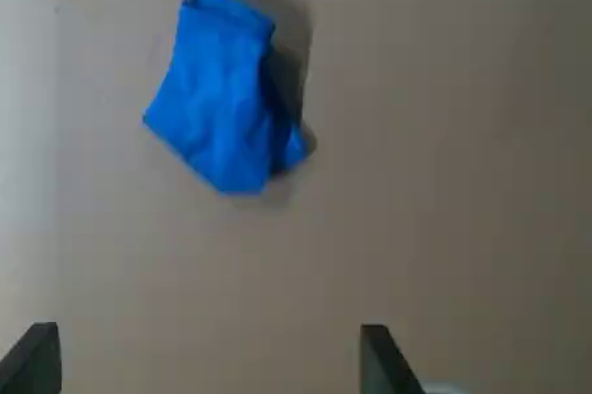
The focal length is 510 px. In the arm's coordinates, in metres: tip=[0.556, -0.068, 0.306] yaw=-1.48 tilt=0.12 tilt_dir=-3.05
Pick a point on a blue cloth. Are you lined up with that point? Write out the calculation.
Blue cloth: at (218, 110)
Going straight down, the gripper lands at: (231, 144)
Gap right in the image: about -0.010 m
Gap up in the image: about 0.028 m
Image right, in the arm's axes = (cos(yaw), sin(yaw)) = (cos(-1.48), sin(-1.48)) = (0.091, -0.996)
Image up, in the arm's axes = (-sin(yaw), cos(yaw)) = (0.996, 0.091)
Move = gap right * image right + gap up * image up = -0.010 * (0.091, -0.996) + 0.028 * (0.996, 0.091) = (0.027, 0.013) m
Goal = tip + move = (0.556, -0.068) + (0.027, 0.013) = (0.583, -0.055) m
Distance to move = sqrt(0.027^2 + 0.013^2) = 0.030 m
Lined up (within 0.02 m)? 0.030 >= 0.02, so no
